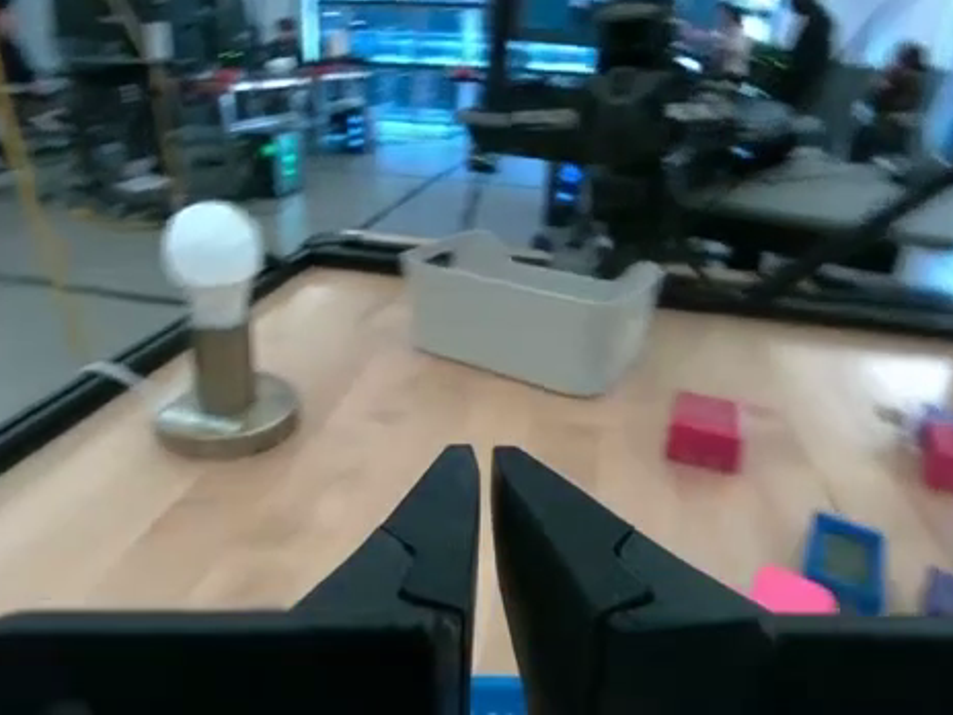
left-right and up-down from the tool axis to the small blue clock at (845, 543)	Right 9 in; down 6 in
TCP to the small blue clock at (845, 543) along tool axis	8 in
